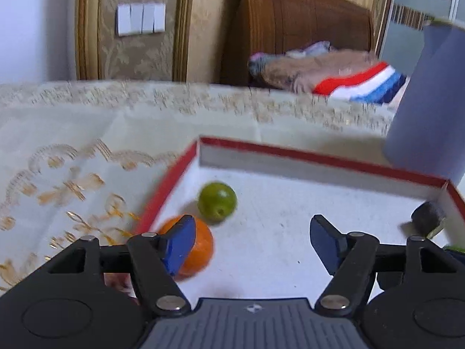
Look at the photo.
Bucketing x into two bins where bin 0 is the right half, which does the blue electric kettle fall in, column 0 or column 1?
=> column 0
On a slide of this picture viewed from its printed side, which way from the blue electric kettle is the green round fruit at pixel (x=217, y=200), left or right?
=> left
